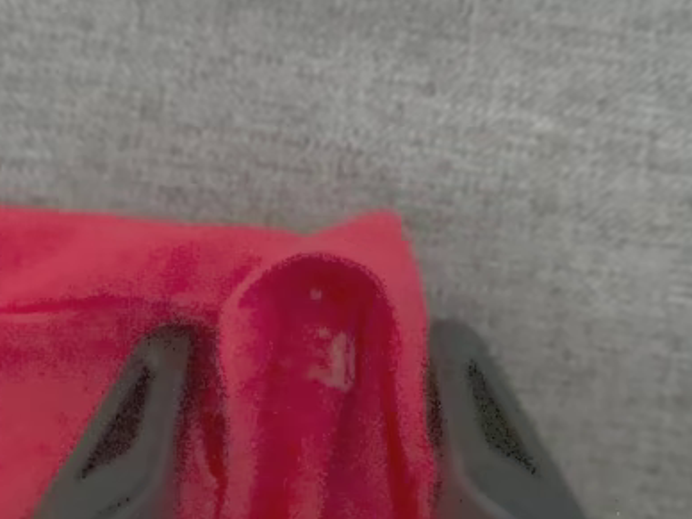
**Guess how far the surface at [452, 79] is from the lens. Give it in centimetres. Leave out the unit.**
12.2

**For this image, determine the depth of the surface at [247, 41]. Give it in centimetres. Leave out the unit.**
12.0

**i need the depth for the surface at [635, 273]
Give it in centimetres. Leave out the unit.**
12.1

